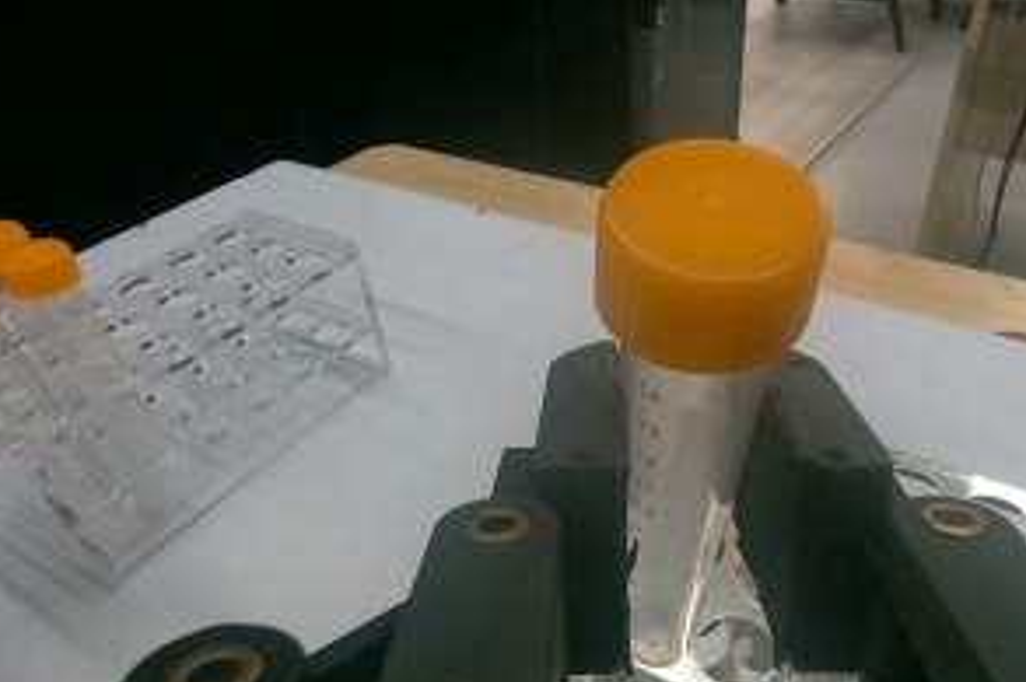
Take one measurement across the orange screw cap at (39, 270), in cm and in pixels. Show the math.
True span ≈ 1.7 cm
Opposite edges: (27, 246), (52, 296)
Span in pixels = √((52 − 27)² + (296 − 246)²) = 56 px
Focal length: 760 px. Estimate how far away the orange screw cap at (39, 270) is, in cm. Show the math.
Depth = focal length × true span ÷ span in pixels = 760 × 1.7 ÷ 56 = 23.1 cm
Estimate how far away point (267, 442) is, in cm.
34.4
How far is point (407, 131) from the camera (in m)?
1.231
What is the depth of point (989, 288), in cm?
46.4
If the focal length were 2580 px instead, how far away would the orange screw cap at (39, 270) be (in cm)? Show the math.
Depth = focal length × true span ÷ span in pixels = 2580 × 1.7 ÷ 56 = 78.3 cm
